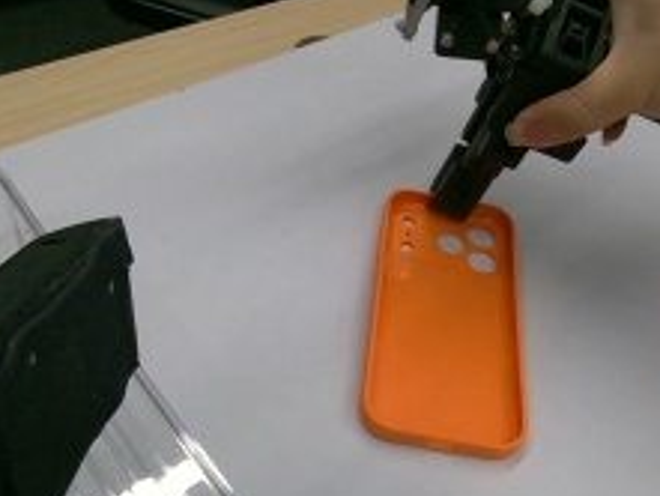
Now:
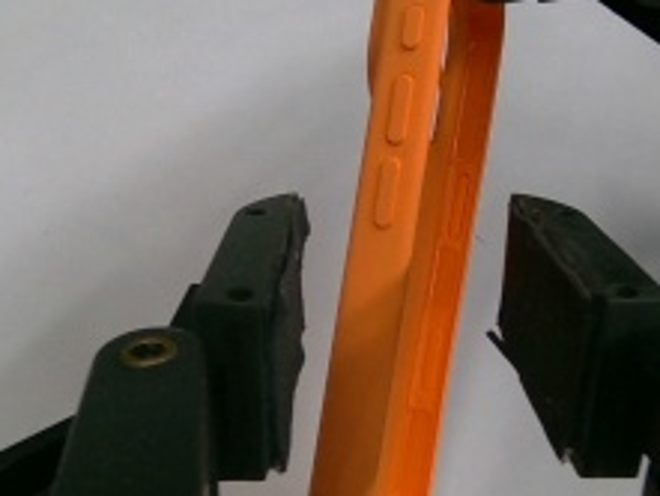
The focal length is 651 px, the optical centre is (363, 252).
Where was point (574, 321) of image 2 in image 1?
on the gripper
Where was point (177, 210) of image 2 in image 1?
[538, 344]
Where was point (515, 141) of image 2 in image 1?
out of view
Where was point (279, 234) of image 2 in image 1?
on the gripper
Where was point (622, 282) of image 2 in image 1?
on the gripper
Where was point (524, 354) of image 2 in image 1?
on the gripper
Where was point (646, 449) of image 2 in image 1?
on the gripper
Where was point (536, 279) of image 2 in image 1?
on the gripper
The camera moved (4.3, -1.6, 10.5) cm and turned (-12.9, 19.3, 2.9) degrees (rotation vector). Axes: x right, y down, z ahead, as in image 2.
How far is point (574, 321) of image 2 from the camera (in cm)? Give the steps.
In image 1: it moves with the camera, so can't triangulate
Depth by eye: about 8.3 cm
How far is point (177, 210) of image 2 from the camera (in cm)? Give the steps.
In image 1: (538, 344)
Lens distortion: small
With the camera's turn undone = (538, 344) rotated by (12.9, -19.3, -2.9) degrees = (314, 192)
Shift in x = 314 - 177 = 137 px
Pixels from centre = 314 - 363 = -49 px
Depth = (focal length * move right - pixels from centre * move ahead) / shift = (651 * 4.3 - (-49) * 10.5) / 137 = (2799.3 - (-514.5)) / 137 = 3313.8 / 137 = 24.2 cm
